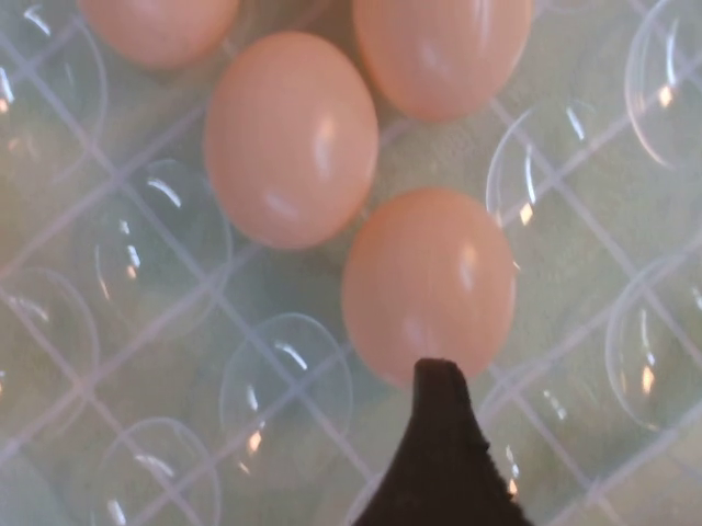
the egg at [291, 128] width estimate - 4.2 cm
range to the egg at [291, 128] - 15.6 cm
